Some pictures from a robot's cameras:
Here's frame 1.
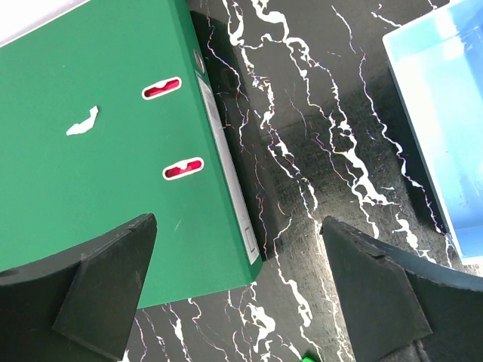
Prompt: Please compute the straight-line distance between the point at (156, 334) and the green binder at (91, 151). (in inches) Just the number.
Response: 10.6

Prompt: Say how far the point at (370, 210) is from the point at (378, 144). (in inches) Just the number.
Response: 2.5

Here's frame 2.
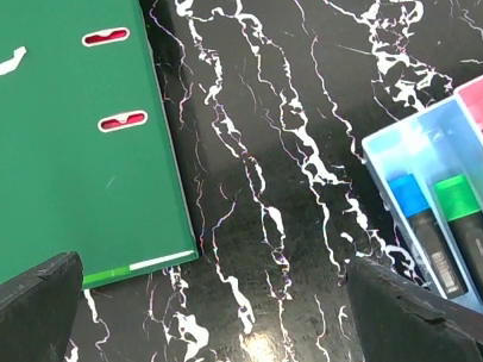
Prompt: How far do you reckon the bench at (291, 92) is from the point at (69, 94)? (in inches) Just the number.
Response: 7.9

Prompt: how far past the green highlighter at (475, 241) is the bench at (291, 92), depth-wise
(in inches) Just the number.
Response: 3.1

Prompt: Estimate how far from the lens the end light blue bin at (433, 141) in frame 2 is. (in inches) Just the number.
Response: 15.7

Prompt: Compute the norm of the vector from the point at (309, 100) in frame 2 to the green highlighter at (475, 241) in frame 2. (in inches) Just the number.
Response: 7.3

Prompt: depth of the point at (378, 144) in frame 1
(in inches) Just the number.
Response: 10.9

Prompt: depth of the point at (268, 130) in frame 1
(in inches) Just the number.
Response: 12.7

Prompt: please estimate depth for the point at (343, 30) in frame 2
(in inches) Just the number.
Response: 17.6

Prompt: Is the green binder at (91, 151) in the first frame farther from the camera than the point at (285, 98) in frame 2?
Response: no

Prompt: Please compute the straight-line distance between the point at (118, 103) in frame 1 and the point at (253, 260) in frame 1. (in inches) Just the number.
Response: 8.0

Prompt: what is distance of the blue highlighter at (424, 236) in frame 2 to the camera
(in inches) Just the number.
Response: 14.6

